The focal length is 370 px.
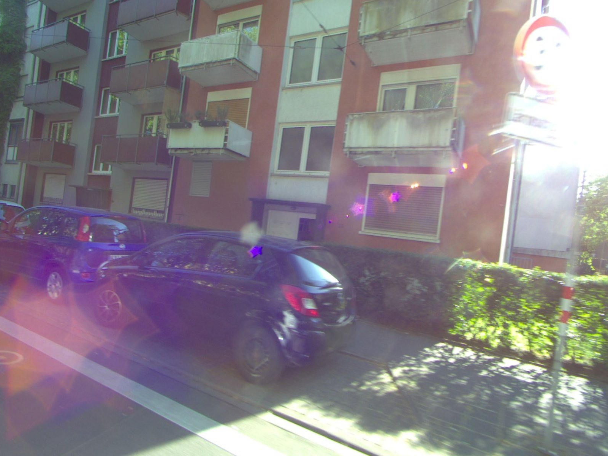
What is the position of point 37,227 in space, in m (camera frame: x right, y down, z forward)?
(-4.57, 0.00, 6.31)

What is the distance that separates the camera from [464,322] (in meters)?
6.44

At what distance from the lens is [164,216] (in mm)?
15125

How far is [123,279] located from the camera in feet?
18.5

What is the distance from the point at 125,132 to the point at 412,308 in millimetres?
15089

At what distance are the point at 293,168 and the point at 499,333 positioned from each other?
8.45m

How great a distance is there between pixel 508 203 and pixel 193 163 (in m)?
10.3

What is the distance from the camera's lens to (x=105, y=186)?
17.8m

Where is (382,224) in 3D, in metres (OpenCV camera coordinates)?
(2.11, -0.09, 10.22)

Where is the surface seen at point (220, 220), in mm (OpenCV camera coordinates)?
(-2913, -233, 13002)

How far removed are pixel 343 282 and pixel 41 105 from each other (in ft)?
68.9

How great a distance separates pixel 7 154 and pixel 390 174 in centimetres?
2295

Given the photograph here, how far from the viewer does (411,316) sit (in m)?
7.31

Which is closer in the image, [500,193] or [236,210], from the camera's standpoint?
[500,193]

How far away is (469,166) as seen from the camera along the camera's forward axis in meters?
9.23

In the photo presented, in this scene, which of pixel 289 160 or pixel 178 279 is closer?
pixel 178 279

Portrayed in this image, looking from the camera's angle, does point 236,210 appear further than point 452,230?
Yes

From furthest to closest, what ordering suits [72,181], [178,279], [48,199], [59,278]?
[48,199], [72,181], [59,278], [178,279]

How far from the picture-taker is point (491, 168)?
8985mm

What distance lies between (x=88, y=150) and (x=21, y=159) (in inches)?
163

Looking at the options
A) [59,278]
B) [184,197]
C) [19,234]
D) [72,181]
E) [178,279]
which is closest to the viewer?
[178,279]

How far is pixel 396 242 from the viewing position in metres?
9.93

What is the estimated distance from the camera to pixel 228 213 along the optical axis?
511 inches
